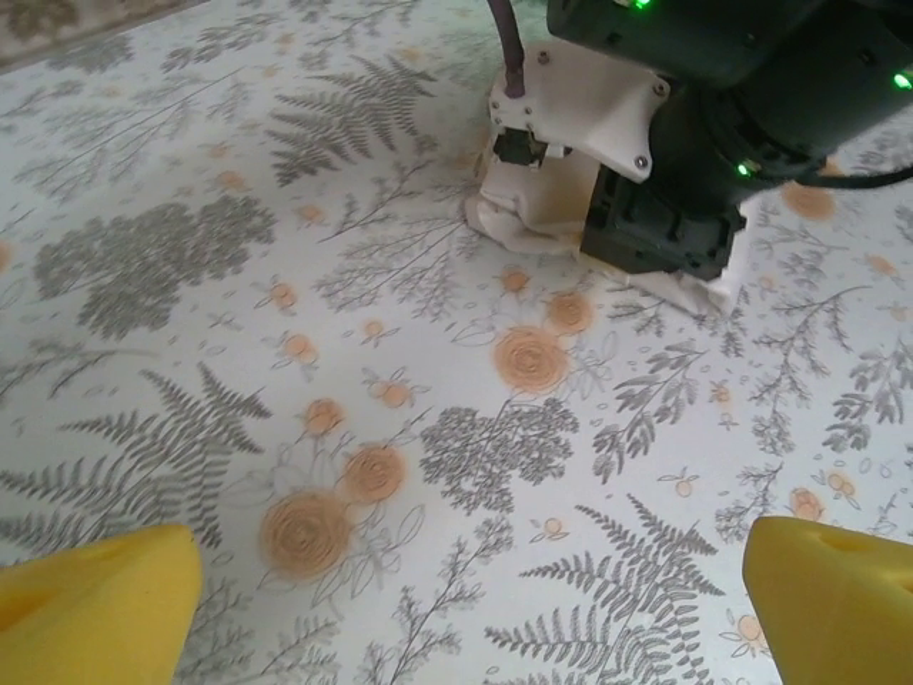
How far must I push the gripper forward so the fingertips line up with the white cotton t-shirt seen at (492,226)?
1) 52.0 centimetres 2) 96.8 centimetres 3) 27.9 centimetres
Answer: 3)
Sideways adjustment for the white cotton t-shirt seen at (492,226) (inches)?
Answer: right 0.7 inches
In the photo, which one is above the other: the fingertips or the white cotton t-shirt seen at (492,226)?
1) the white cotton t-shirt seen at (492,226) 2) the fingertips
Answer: 1)
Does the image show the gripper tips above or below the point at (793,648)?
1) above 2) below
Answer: 1)
